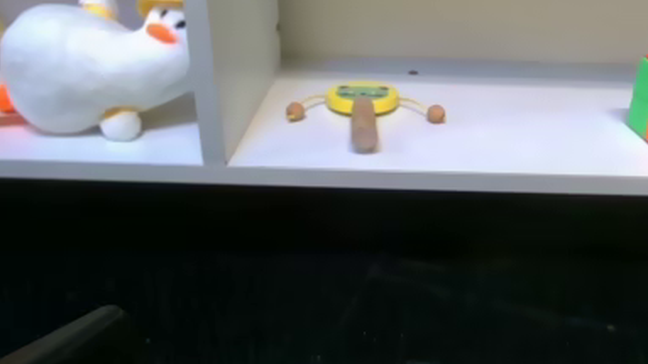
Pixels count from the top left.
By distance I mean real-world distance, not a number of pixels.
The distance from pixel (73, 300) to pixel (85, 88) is 0.131 metres.
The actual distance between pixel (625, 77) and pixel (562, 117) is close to 0.112 metres.
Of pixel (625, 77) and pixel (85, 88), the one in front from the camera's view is pixel (85, 88).
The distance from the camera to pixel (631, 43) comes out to 0.445 metres.
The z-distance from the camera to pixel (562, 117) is 0.369 metres.
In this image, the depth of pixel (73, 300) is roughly 0.368 metres.
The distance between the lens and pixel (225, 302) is 0.358 metres.
